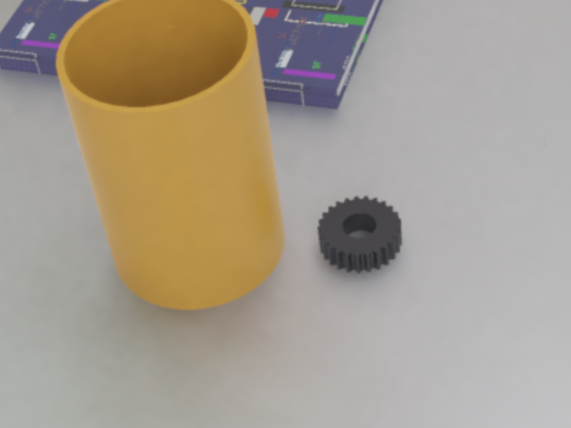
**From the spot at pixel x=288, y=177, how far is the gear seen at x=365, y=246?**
69 millimeters.

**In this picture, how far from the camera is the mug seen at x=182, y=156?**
475 millimeters.

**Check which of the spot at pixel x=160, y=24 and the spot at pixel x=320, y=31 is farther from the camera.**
The spot at pixel x=320, y=31.

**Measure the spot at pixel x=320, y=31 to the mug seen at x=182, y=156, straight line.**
195 millimeters.

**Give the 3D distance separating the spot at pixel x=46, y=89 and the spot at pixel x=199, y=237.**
191 millimeters.

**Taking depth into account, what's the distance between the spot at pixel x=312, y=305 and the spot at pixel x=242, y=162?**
77 millimeters.

